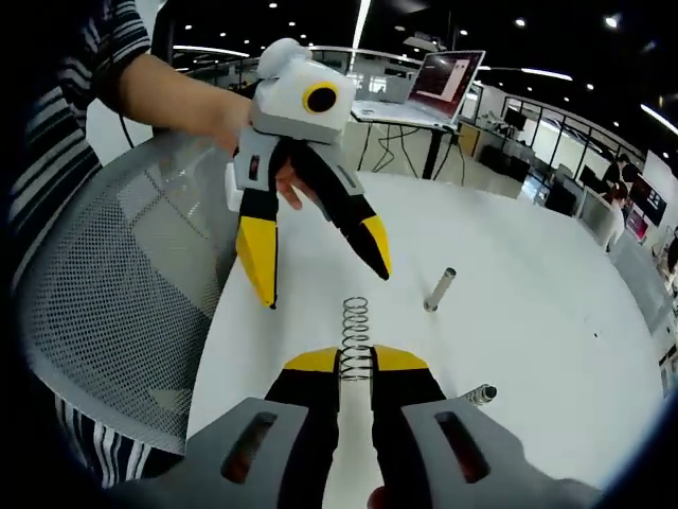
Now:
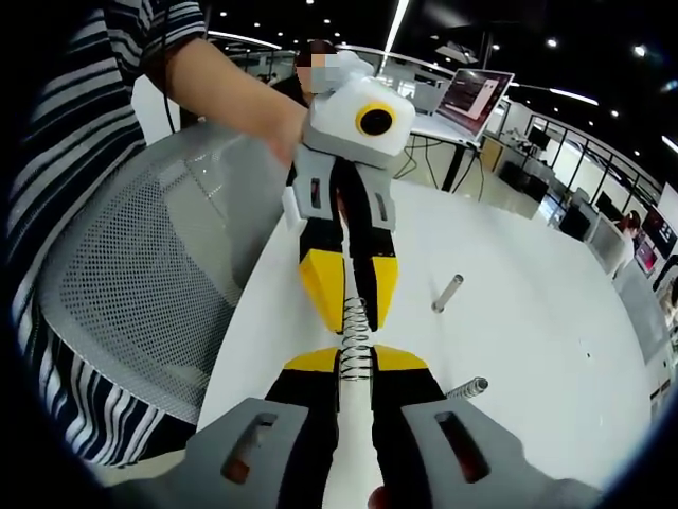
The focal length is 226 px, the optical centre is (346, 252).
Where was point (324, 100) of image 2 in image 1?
[270, 85]
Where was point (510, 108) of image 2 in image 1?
[483, 92]
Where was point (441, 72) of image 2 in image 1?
[410, 63]
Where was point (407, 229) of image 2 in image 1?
[388, 223]
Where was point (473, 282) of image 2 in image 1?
[465, 272]
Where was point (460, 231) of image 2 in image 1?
[445, 219]
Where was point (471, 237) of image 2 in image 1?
[458, 223]
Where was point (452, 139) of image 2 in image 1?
[427, 124]
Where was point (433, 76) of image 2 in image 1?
[403, 68]
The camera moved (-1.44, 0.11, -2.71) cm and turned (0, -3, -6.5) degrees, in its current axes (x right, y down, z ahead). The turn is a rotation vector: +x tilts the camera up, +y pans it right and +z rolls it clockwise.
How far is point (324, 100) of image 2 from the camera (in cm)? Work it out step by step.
Match in image 1: (270, 85)
Lens distortion: too large to triangulate
Depth ≈ 13.0 cm
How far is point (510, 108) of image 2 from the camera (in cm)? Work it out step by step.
Match in image 1: (483, 92)
Lens distortion: too large to triangulate
Depth ≈ 337.2 cm
